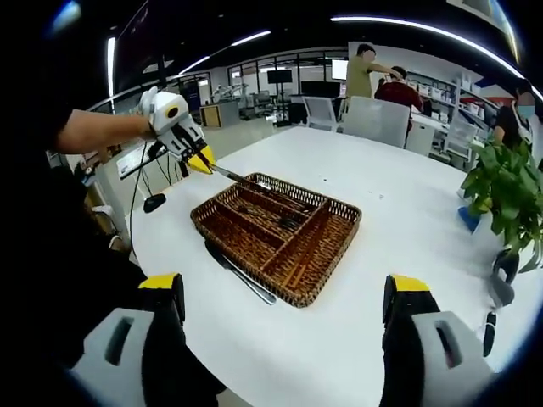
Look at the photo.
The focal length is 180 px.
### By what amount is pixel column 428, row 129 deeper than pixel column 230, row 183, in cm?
117 cm

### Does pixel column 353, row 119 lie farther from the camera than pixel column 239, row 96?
no

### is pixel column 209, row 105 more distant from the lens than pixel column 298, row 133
yes

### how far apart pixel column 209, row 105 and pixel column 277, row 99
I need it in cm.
206 cm

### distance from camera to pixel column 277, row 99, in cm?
493 cm

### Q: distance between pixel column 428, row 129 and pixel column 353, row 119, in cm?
185 cm

